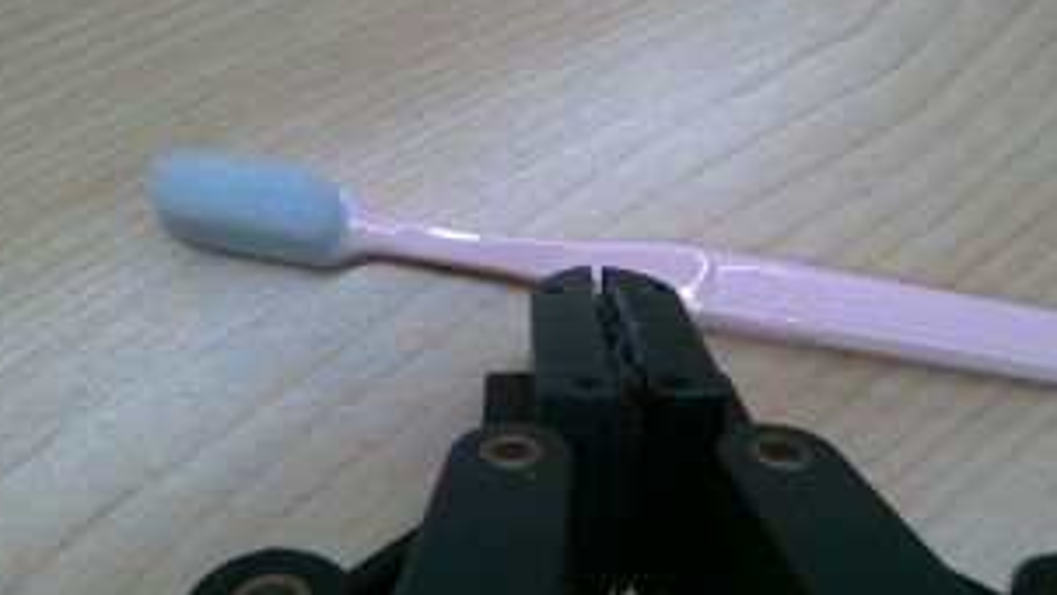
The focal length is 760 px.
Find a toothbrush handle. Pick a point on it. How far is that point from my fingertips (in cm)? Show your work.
Where the fingertips would meet: at (586, 372), depth ≈ 11.4 cm
Toothbrush handle: at (782, 299), depth ≈ 12.6 cm
Ahead = object depth − fingertip depth = 12.6 − 11.4 = 1.2 cm
Right of the fingertips ≈ 3.4 cm
Down from the fingertips ≈ -1.1 cm
Total distance = √(ahead² + right² + down²) = √(1.2² + 3.4² + (-1.1)²) = 3.8 cm
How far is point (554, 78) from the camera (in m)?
0.130
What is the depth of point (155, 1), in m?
0.122
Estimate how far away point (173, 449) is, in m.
0.110
